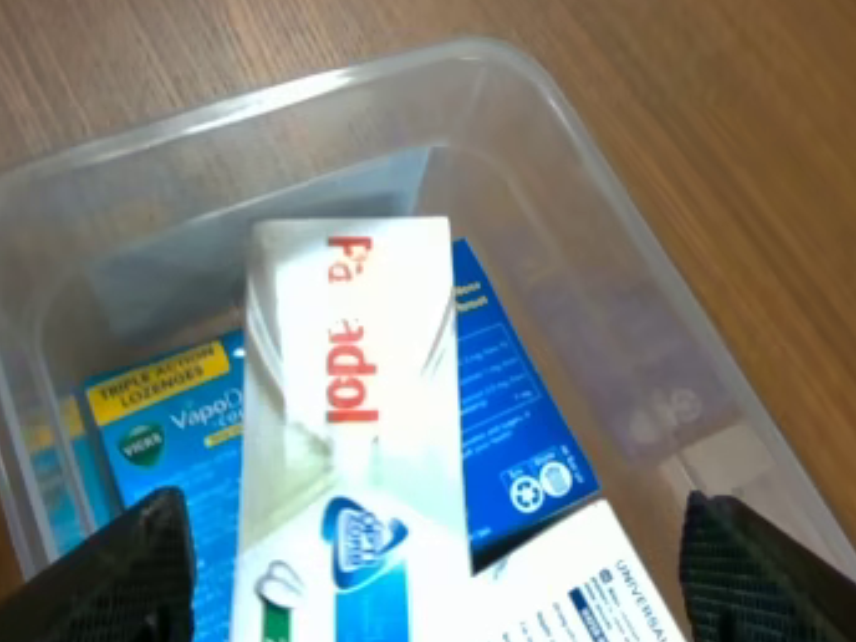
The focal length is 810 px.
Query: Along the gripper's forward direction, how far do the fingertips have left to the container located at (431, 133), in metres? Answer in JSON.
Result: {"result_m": 0.131}
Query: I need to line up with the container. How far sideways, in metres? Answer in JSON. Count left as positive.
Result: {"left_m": 0.008}
